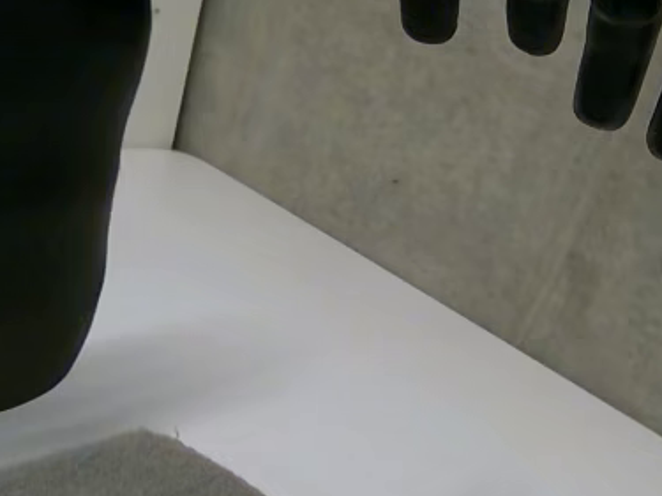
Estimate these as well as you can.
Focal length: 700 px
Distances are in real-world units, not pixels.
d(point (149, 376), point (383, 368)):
0.20 metres
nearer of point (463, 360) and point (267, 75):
point (463, 360)
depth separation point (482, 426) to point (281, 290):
0.13 metres
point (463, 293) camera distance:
0.76 metres
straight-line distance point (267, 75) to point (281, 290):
0.34 metres
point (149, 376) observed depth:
0.50 metres
